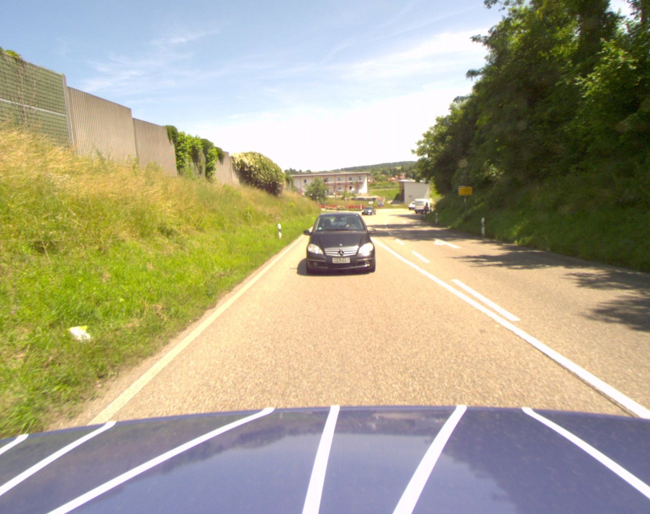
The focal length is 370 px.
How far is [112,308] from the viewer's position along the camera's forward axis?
5753mm

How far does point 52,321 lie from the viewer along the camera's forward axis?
4.49 meters

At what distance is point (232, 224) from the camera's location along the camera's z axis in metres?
18.7

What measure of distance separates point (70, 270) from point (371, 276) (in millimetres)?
6359

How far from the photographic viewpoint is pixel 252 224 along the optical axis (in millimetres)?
23157

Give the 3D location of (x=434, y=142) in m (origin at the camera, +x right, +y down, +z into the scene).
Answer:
(15.54, -16.18, 51.07)

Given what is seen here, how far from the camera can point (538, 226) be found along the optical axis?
52.0ft

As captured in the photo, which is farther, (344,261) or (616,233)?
(616,233)

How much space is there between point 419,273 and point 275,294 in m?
4.02

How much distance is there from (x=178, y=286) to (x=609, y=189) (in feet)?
45.3

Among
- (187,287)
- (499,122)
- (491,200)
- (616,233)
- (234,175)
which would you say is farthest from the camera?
(234,175)

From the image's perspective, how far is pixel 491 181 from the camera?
93.0 feet

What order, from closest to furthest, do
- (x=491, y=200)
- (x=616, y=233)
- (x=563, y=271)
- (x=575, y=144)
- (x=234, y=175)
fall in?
(x=563, y=271) < (x=616, y=233) < (x=575, y=144) < (x=491, y=200) < (x=234, y=175)

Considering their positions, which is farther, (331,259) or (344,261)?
(344,261)

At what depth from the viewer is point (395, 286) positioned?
27.4 ft

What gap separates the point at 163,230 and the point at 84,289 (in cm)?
516

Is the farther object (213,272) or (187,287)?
(213,272)

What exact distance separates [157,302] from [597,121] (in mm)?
14793

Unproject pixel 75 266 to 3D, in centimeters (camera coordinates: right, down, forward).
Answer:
(-423, 13, 653)

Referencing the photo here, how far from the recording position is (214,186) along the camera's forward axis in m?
25.7

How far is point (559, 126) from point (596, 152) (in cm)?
357

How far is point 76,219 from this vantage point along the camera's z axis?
25.6 feet

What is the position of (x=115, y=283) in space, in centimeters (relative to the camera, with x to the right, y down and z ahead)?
(-356, 42, 656)
